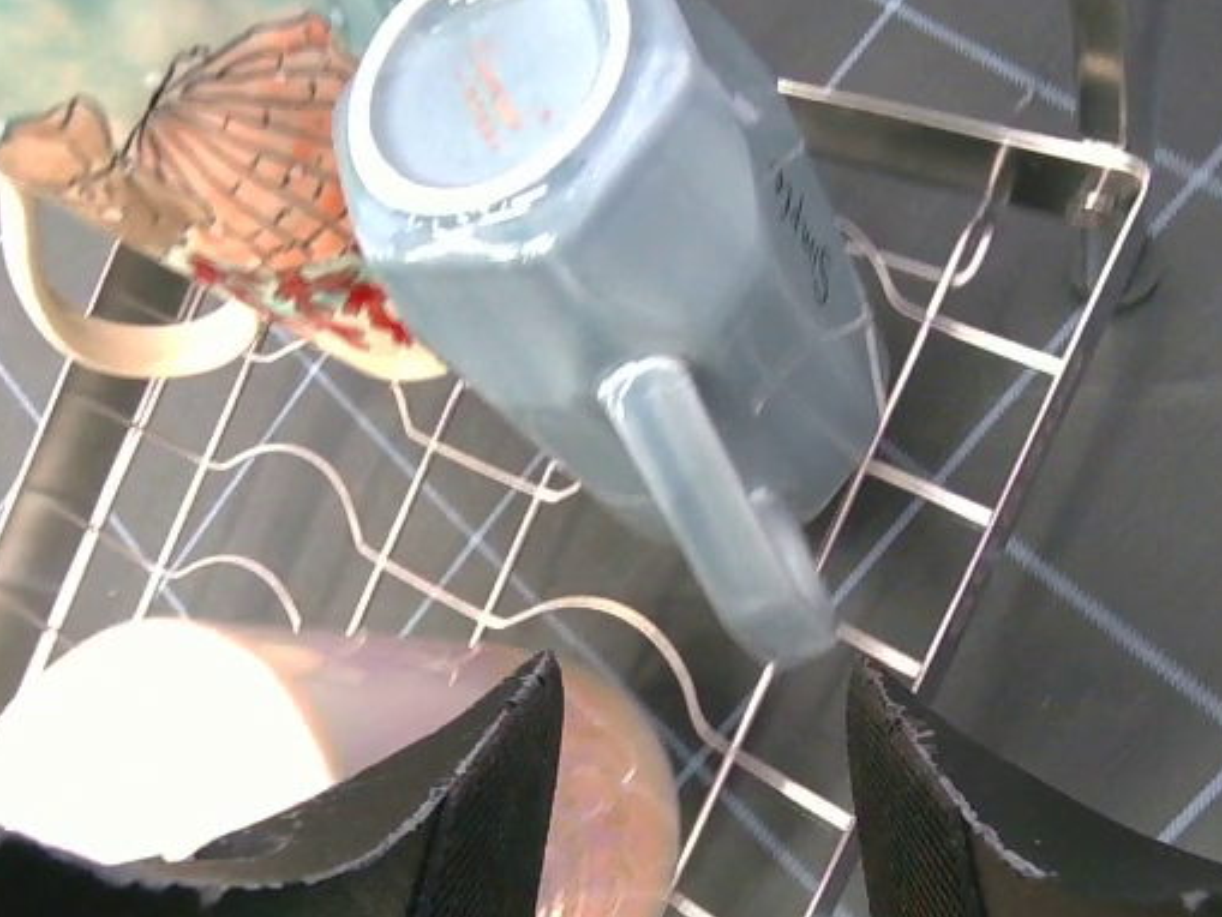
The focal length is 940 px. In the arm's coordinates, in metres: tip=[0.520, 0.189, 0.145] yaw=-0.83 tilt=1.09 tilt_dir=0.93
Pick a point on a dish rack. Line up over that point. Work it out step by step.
Dish rack: at (56, 529)
Going straight down, the gripper lands at: (858, 711)
Error right in the image: about -0.268 m
Error up in the image: about 0.062 m
Image right, in the arm's axes = (cos(yaw), sin(yaw)) = (cos(-0.83), sin(-0.83)) = (0.675, -0.738)
Image up, in the arm's axes = (-sin(yaw), cos(yaw)) = (0.738, 0.675)
Move = error right * image right + error up * image up = -0.268 * (0.675, -0.738) + 0.062 * (0.738, 0.675) = (-0.135, 0.240) m
Goal = tip + move = (0.520, 0.189) + (-0.135, 0.240) = (0.385, 0.429) m
Length of the move = sqrt((-0.135)^2 + 0.240^2) = 0.275 m
Lined up before the move (within 0.02 m)? 0.275 >= 0.02, so no
